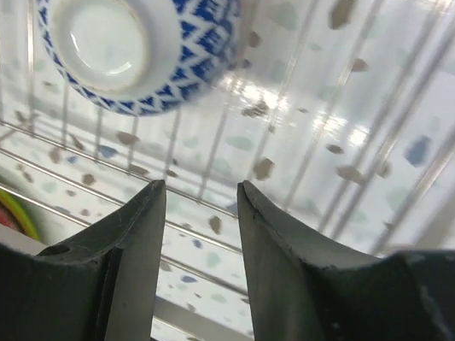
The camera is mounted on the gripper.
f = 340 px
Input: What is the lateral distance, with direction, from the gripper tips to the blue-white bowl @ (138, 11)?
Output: Close to 2.8 cm left.
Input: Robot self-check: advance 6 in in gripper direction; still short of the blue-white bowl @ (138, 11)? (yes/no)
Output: No.
